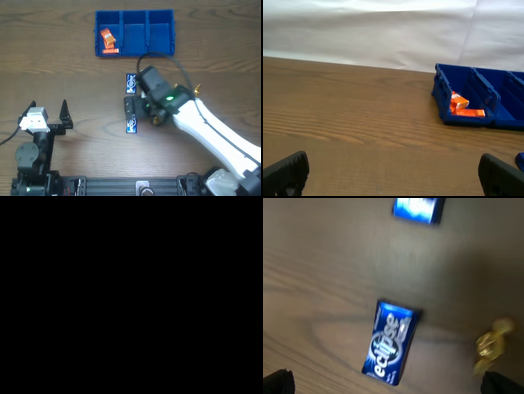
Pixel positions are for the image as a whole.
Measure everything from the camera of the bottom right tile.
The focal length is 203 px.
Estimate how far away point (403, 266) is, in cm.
19.8
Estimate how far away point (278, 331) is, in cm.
25.5
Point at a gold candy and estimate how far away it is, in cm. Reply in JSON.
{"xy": [490, 344], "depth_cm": 17.1}
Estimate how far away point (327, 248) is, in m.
0.219
